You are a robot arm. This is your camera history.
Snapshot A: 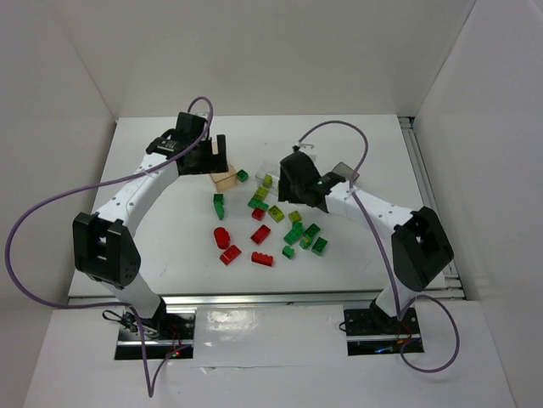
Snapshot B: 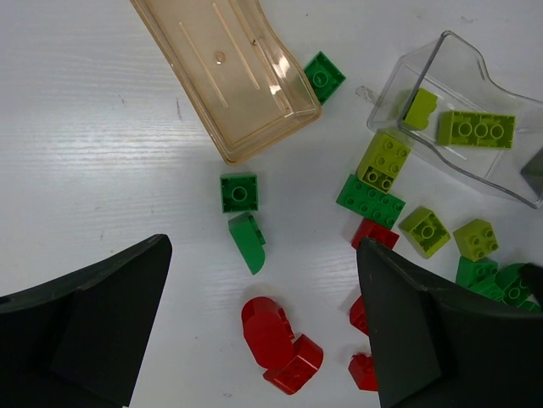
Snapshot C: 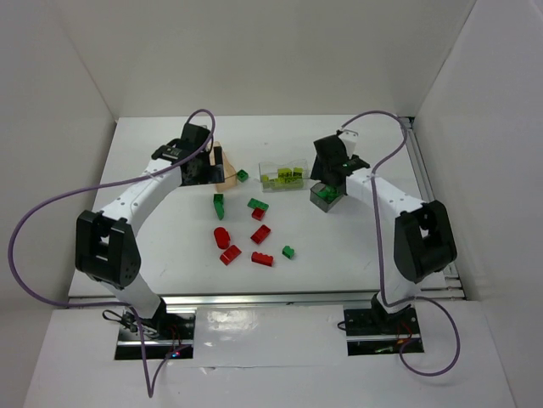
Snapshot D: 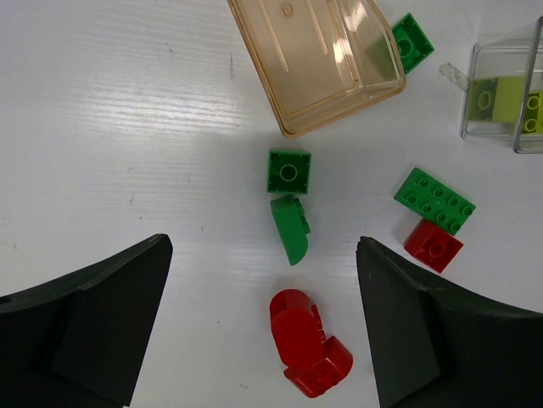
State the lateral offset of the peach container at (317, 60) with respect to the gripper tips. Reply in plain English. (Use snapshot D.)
In the left-right direction, the peach container at (317, 60) is displaced from the claw by 3.9 centimeters right.
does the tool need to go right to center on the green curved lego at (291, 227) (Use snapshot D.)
yes
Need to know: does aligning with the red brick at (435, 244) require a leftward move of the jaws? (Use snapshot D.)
no
